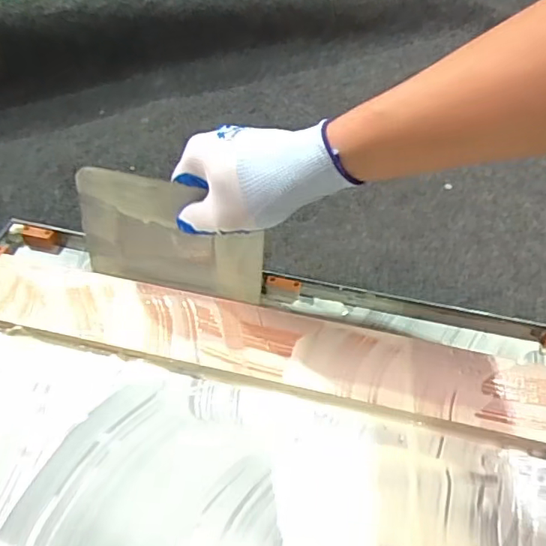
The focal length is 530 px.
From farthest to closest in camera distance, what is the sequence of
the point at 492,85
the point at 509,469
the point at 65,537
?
1. the point at 509,469
2. the point at 65,537
3. the point at 492,85

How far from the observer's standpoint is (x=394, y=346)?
443 millimetres

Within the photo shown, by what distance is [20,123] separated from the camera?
25.68 inches

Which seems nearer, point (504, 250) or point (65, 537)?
point (65, 537)

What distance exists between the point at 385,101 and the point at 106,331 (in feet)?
0.943

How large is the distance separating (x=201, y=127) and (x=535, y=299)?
1.411 ft

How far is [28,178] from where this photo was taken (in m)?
0.568

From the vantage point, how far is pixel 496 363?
17.18 inches

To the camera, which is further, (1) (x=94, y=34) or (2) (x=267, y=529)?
(1) (x=94, y=34)

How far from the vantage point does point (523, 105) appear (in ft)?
0.954

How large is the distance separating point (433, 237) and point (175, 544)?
380 millimetres

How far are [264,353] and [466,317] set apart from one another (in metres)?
0.188

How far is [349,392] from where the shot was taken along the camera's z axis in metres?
0.421

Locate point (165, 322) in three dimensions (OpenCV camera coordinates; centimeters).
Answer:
(-9.3, 4.3, 45.5)

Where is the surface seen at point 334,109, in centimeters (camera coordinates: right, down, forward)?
(8.2, -21.6, 69.7)

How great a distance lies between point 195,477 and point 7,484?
137mm

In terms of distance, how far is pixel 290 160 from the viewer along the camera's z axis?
0.352 m

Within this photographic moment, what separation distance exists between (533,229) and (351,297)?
227mm

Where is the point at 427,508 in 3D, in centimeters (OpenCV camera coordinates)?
(11.1, 16.9, 37.9)

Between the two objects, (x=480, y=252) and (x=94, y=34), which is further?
(x=94, y=34)

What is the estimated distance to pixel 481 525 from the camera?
1.222 ft

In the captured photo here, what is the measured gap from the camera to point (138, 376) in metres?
0.437

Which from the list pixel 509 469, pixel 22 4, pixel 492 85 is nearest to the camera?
pixel 492 85
